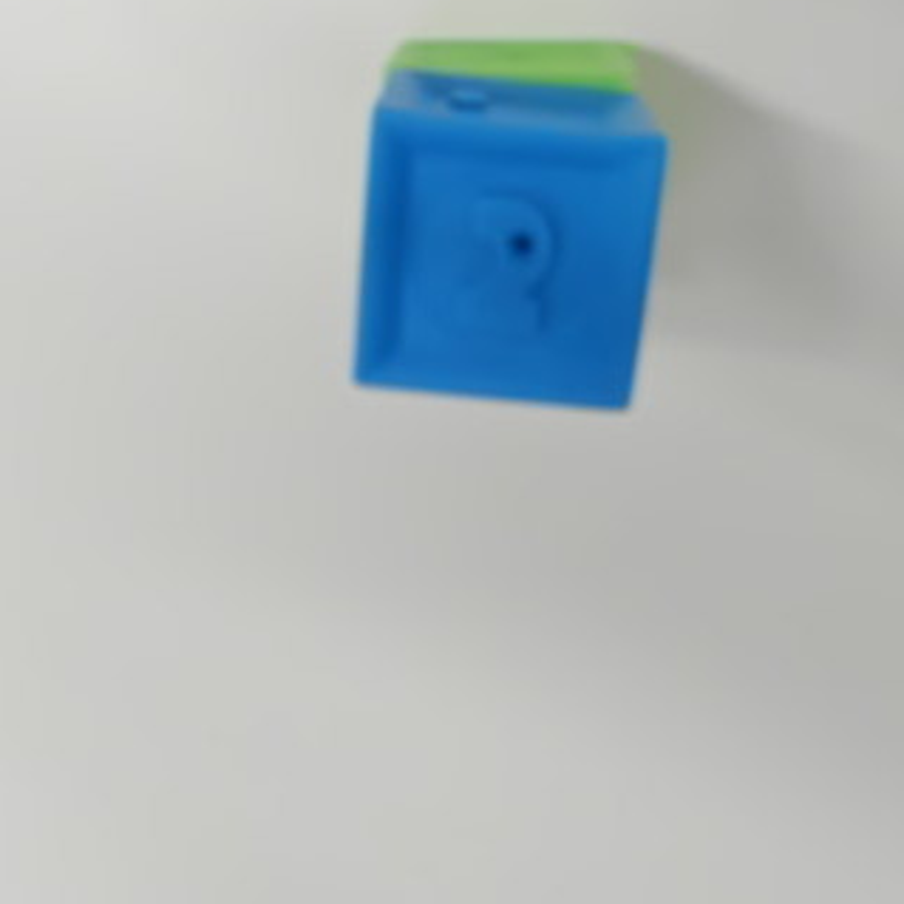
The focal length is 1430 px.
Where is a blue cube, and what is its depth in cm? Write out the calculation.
Location: (517, 154)
Edges: (368, 206), (654, 230)
Size in the image = √((654 - 368)² + (230 - 206)²) = 287 px
Physical size ≈ 5.2 cm
Distance = focal length × physical size / size in the image = 1430 × 5.2 / 287 = 25.9 cm
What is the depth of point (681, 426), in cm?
38.5
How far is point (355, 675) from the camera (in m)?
0.408
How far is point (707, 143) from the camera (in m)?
0.363
